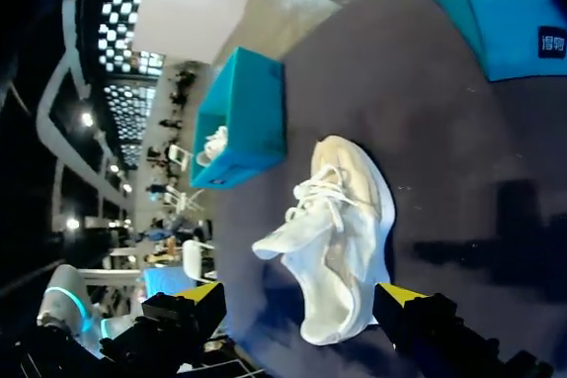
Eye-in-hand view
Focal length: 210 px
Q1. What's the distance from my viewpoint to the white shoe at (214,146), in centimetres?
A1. Maybe 52.3 cm.

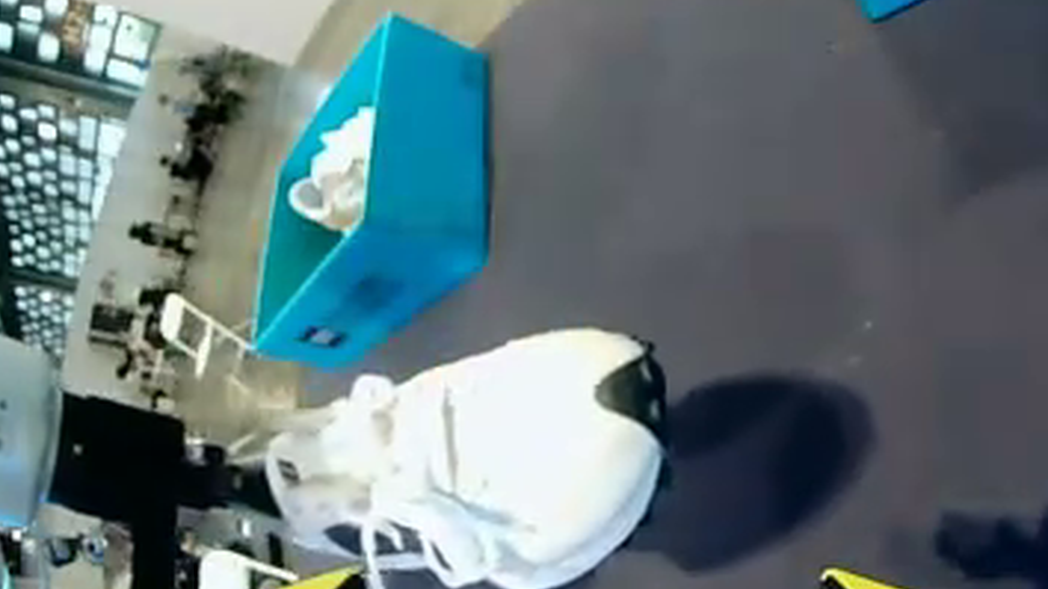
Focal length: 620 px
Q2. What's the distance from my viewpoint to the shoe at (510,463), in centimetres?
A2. Maybe 22.7 cm.

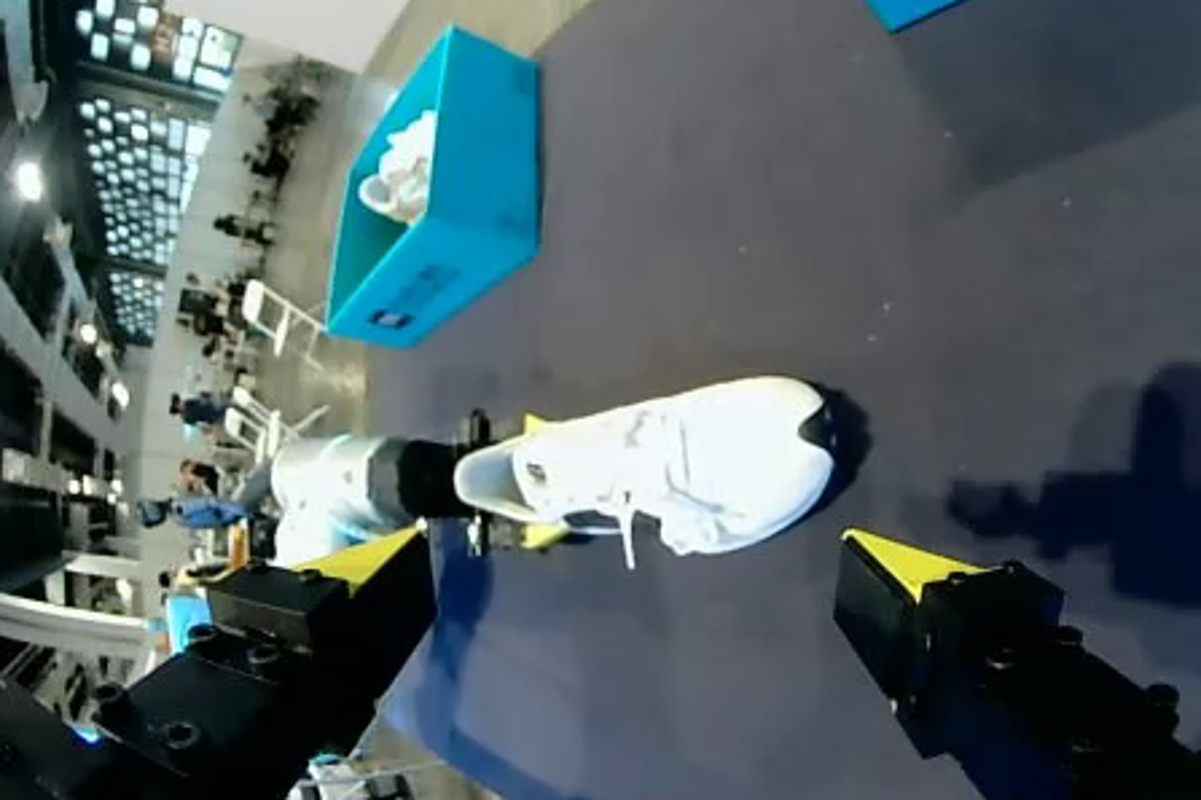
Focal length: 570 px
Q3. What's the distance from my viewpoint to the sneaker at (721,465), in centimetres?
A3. Maybe 30.9 cm.

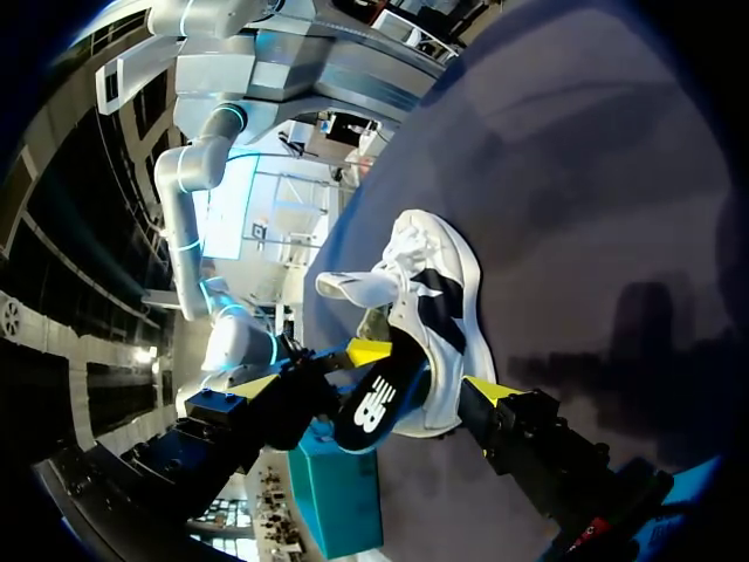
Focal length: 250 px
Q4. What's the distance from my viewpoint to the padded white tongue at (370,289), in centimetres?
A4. Maybe 22.7 cm.

